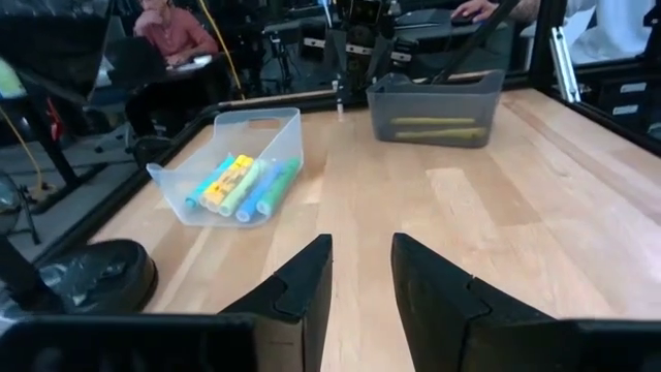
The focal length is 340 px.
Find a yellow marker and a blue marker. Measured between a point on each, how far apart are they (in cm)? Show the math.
Yellow marker: at (450, 133), depth: about 50.2 cm
Blue marker: at (246, 210), depth: about 38.8 cm
Gap across the image: about 29.8 cm
Depth gap = 50.2 - 38.8 = 11.4 cm
Straight-line distance = sqrt(gap across the image^2 + depth gap^2) = sqrt(29.8^2 + 11.4^2) = 31.9 cm
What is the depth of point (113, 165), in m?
2.83
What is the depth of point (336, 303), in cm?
28.2
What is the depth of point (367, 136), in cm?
58.1
